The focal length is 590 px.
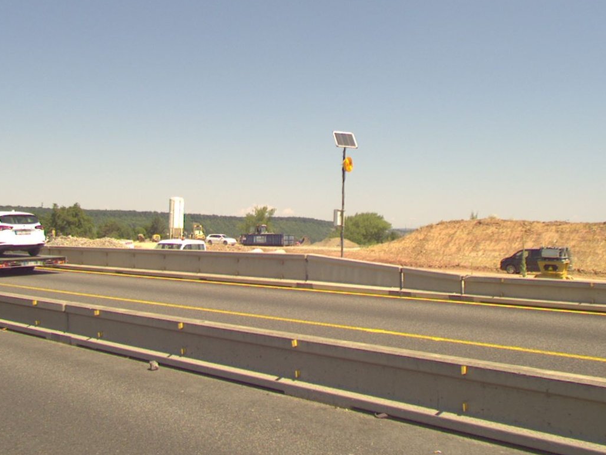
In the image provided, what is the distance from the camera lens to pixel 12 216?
17.3 metres

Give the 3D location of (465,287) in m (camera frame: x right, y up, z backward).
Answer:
(3.11, -1.12, -11.56)

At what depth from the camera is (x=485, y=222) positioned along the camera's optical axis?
59.6 meters

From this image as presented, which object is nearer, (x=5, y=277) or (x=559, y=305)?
(x=559, y=305)

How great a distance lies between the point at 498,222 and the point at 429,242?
6.75 m

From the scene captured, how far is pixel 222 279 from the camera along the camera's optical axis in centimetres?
1537

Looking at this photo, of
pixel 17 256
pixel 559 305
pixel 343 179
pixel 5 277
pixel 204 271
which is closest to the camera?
pixel 559 305

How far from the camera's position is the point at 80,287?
568 inches

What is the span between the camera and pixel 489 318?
31.0 feet

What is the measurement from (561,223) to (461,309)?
49.6 m

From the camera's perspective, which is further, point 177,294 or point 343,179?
point 343,179

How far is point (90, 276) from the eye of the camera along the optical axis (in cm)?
1779

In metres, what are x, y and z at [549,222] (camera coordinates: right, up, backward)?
(22.58, 0.52, -55.92)

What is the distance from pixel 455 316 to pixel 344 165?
5624mm

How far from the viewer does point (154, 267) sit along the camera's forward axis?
1724cm

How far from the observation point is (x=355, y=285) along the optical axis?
1292cm

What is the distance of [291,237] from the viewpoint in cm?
7373

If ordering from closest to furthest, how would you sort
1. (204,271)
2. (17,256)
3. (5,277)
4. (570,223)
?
1. (204,271)
2. (5,277)
3. (17,256)
4. (570,223)

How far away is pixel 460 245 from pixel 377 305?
4893cm

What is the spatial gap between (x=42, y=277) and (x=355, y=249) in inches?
2104

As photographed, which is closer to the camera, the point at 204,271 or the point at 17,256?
the point at 204,271

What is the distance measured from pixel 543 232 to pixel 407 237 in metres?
13.2

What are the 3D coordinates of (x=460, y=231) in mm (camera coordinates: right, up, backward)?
(15589, -376, -59857)
